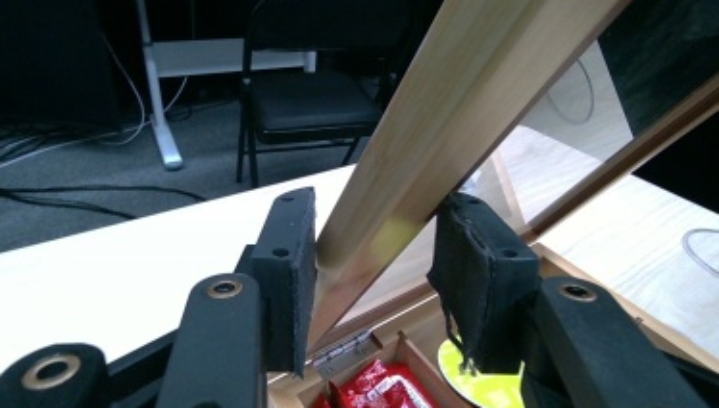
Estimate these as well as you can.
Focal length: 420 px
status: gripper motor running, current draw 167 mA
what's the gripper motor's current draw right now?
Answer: The gripper motor is drawing 167 mA.
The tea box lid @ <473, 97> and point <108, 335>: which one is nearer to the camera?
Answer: The tea box lid @ <473, 97>.
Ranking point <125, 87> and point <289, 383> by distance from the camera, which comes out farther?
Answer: Point <125, 87>.
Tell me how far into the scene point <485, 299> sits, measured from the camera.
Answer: 3.0 inches.
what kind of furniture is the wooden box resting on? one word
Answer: Table
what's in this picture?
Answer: A black two-finger gripper is at the raised lid of a wooden box holding red packets and a yellow-green item, on a light tabletop with a black chair behind it.
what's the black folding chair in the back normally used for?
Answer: Sitting on
